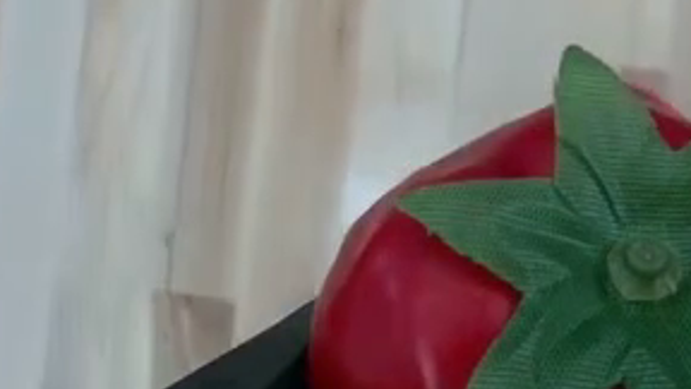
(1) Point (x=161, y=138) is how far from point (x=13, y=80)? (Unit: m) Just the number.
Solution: 0.08
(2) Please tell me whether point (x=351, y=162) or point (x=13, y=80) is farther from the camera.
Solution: point (x=13, y=80)
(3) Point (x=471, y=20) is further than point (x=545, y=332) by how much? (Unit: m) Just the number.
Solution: 0.26
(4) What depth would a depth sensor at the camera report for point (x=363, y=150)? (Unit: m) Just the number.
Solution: 0.34
